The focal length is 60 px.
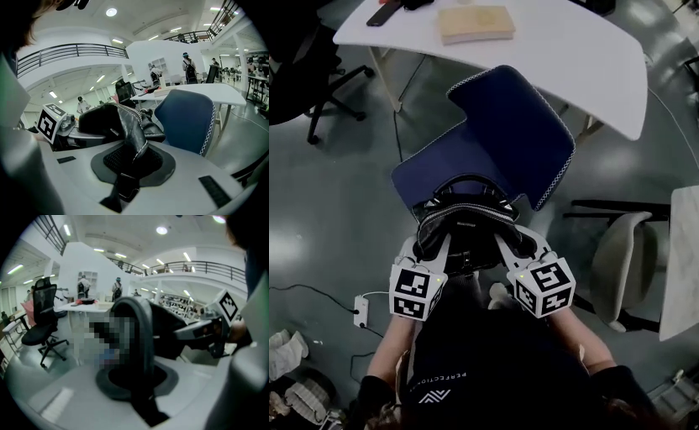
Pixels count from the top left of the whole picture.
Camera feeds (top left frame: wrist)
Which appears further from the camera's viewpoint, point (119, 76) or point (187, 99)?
point (119, 76)

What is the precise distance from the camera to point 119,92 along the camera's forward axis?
5.013 feet

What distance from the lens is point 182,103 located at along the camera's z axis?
25.3 centimetres

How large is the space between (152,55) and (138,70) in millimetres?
1079

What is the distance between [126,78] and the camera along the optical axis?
3208mm

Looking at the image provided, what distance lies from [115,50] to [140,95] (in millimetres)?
3656

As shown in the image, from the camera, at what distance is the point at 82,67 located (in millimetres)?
1669

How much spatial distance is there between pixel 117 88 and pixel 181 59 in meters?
3.040

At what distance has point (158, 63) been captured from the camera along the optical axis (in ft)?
8.725

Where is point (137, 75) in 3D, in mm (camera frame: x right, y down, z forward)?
(127, -1931, 3579)

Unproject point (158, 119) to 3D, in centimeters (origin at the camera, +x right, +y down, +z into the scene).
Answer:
(19.4, 9.2, 50.1)

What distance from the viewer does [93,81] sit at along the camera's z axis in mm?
3714

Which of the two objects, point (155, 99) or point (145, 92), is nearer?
point (155, 99)

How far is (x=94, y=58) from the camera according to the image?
6.139 feet

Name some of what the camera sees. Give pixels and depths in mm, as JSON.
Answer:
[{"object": "black leather", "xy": [133, 143], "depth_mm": 88}]

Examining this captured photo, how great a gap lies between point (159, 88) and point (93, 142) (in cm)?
91.6

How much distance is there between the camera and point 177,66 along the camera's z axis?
2.257 meters

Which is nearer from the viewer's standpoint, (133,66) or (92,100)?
(133,66)
